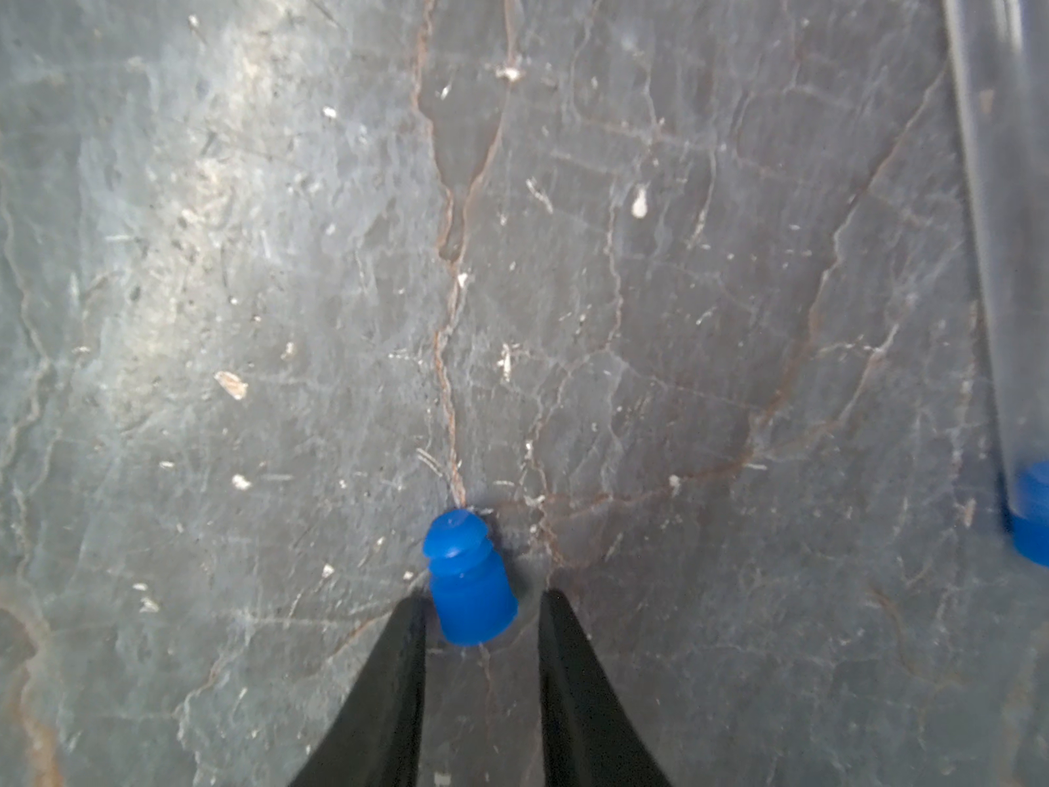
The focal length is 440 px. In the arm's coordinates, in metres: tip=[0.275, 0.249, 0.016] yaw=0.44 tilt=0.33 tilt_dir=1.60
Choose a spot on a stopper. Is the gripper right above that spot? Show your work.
Stopper: at (466, 579)
Spot straight below the gripper: (478, 632)
Offset right in the picture ≈ -0.003 m
Offset up in the picture ≈ 0.013 m
Picture right, in the arm's axes = (cos(yaw), sin(yaw)) = (cos(0.44), sin(0.44)) = (0.905, 0.426)
Picture up, in the arm's axes = (-sin(yaw), cos(yaw)) = (-0.426, 0.905)
Move = offset right × picture right + offset up × picture up = -0.003 × (0.905, 0.426) + 0.013 × (-0.426, 0.905) = (-0.008, 0.010) m
Goal = tip + move = (0.275, 0.249) + (-0.008, 0.010) = (0.267, 0.259) m
Distance to move = √((-0.008)² + 0.010²) = 0.013 m
Lined up (within 0.02 m)? 0.013 < 0.02, so yes
